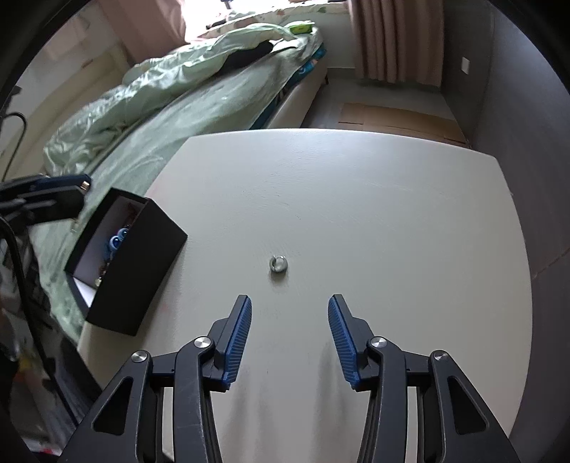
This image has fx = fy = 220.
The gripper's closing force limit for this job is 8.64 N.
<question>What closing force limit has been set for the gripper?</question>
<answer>The closing force limit is 8.64 N.</answer>
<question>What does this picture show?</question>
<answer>A robot gripper's two dark fingers reach over a white table with a small shiny metallic item on it, with a black open box at the left and a bed with rumpled green fabric behind.</answer>
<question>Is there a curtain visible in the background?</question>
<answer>Yes, a curtain is visible in the background.</answer>
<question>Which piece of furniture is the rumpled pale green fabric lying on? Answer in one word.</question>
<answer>Bed</answer>
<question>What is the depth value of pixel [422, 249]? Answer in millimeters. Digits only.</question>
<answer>137</answer>
